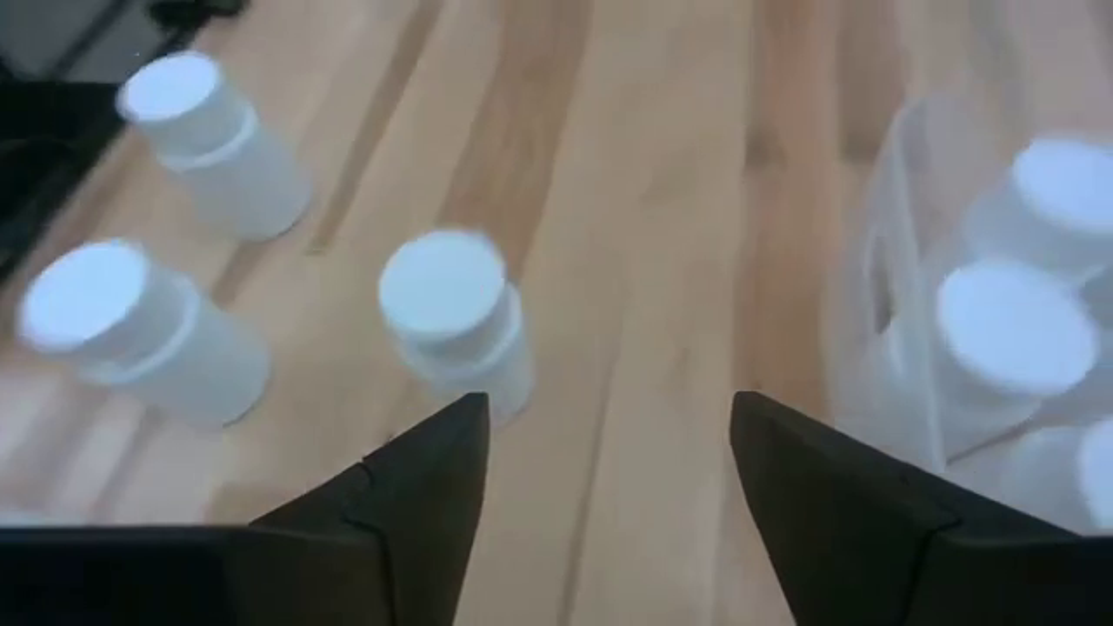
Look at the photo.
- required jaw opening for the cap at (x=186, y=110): 3.5 cm
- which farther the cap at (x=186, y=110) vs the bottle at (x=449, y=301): the cap
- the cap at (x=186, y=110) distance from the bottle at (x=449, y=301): 13.1 cm
